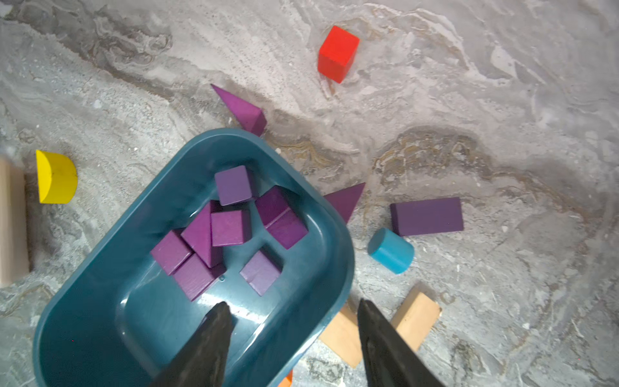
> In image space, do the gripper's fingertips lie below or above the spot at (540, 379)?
Above
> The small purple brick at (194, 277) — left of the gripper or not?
Yes
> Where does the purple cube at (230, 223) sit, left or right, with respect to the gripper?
Left
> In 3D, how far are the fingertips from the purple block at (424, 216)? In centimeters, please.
16.6 cm
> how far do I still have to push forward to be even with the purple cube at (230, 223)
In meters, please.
0.105 m
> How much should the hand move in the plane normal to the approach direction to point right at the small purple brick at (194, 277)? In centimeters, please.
9.6 cm to the left; 6.9 cm down
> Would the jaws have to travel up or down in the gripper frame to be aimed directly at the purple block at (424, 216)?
Down
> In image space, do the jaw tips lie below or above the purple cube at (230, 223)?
Below
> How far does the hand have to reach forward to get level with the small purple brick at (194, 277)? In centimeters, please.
8.3 cm
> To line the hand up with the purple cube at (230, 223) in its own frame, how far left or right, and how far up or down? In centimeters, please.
6.3 cm to the left; 2.8 cm down
